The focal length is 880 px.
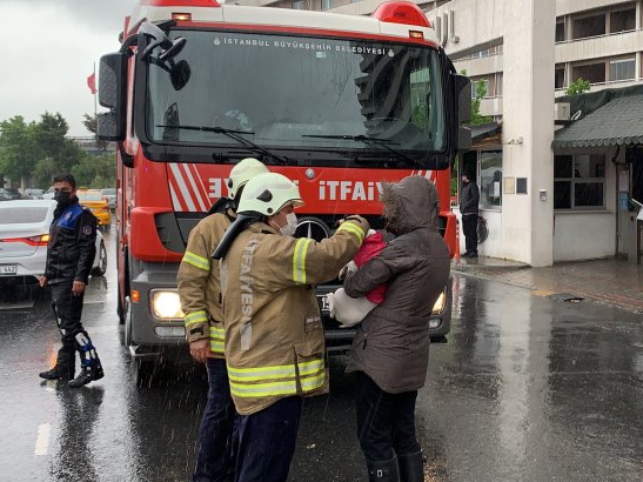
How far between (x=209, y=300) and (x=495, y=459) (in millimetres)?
2102

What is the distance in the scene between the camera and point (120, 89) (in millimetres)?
6615

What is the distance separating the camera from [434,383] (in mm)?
7594

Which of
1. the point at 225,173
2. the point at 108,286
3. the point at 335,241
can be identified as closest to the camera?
the point at 335,241

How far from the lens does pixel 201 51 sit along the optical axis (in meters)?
6.44

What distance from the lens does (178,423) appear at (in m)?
6.45

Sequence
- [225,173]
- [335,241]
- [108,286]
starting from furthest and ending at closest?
[108,286] > [225,173] > [335,241]

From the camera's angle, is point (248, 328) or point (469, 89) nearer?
point (248, 328)

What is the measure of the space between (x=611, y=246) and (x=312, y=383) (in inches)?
568

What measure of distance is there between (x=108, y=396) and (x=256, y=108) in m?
2.70

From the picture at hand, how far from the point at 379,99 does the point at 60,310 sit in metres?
3.17

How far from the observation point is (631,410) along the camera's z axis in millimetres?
6684

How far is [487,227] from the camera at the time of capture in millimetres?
18270

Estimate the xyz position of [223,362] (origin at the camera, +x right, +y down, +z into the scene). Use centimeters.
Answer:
(-53, 67, 488)

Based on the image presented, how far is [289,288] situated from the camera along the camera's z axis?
4.00 m

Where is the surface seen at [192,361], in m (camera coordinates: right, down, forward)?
(-1.25, 1.17, 8.62)

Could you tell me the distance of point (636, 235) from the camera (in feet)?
53.8

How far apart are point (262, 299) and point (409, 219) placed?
810mm

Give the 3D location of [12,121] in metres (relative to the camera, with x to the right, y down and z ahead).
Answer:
(-24.23, -9.36, 70.70)

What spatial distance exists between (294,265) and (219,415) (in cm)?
144

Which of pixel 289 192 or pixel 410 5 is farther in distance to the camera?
pixel 410 5

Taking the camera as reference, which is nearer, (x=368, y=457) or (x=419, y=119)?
(x=368, y=457)

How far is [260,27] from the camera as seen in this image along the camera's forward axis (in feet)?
21.7
